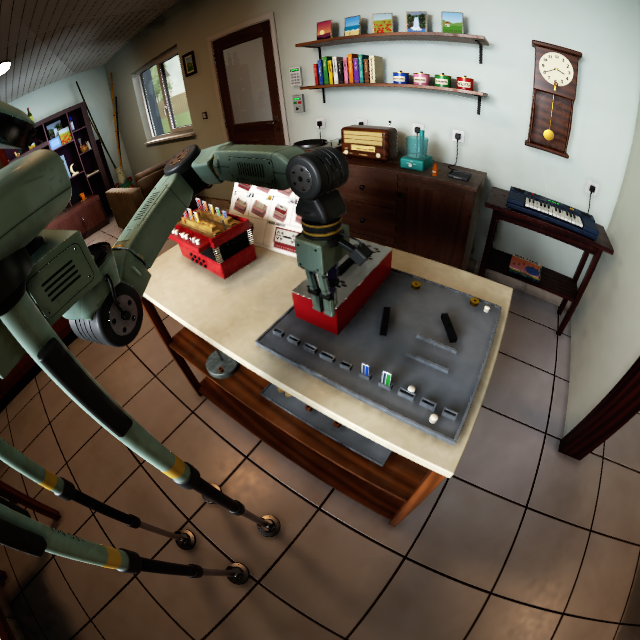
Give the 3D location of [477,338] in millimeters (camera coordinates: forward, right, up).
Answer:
(644, 367, -43)

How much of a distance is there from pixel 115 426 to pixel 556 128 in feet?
7.24

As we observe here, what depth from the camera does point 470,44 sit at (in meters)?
1.10

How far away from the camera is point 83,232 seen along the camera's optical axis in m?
3.58

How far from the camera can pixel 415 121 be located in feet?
5.46

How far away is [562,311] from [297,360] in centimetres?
206.7

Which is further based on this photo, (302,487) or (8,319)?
(302,487)

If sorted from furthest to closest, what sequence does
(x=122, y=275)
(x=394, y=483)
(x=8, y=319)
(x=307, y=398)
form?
1. (x=394, y=483)
2. (x=307, y=398)
3. (x=122, y=275)
4. (x=8, y=319)

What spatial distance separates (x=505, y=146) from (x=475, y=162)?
0.790 feet

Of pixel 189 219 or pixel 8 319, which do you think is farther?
pixel 189 219

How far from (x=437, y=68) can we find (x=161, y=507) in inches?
111.30

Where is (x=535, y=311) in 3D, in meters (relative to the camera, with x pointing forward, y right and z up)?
(1.771, 1.516, 0.060)

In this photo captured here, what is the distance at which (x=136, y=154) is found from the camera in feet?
12.92

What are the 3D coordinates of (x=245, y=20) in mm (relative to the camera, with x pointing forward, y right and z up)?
(1646, -638, 2565)

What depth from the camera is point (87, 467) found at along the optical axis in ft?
3.92

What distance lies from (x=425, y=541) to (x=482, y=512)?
0.903 ft

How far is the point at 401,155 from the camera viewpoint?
6.095 feet

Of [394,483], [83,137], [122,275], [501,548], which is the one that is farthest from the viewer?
[83,137]

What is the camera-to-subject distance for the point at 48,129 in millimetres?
2645

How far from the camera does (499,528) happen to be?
899 mm

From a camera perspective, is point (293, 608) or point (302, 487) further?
point (302, 487)

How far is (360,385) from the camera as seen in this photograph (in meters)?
0.59

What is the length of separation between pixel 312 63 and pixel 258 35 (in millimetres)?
640
